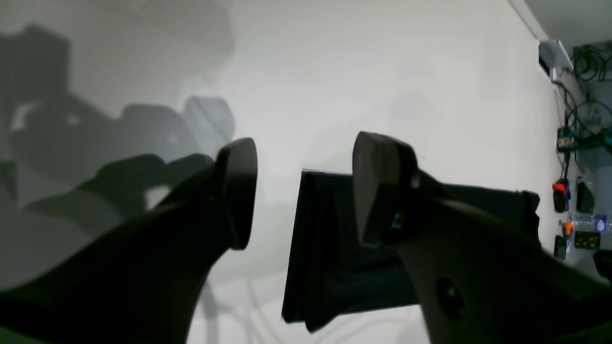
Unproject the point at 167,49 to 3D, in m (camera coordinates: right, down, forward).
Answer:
(-0.106, -0.092, 0.190)

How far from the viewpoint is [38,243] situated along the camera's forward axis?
153mm

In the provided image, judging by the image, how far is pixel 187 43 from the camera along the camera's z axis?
19.8 cm

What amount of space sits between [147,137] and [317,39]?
0.192m

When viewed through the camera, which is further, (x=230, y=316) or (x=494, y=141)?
(x=494, y=141)

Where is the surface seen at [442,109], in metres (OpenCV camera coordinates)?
(0.215, -0.108, 0.426)

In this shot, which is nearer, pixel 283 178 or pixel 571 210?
pixel 283 178

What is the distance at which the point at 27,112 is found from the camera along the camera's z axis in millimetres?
149

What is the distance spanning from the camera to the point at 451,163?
0.445 m

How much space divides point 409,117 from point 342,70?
136mm

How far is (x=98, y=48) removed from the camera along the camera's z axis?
0.169 metres

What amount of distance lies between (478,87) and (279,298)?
530 millimetres

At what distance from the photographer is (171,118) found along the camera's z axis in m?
0.193

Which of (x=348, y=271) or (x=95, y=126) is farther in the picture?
(x=348, y=271)

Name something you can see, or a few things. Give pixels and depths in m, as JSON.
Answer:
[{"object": "table", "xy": [334, 71], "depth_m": 0.289}]

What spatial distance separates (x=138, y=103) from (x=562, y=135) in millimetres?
1252

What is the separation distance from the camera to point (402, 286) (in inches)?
13.28

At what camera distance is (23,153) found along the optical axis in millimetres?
149
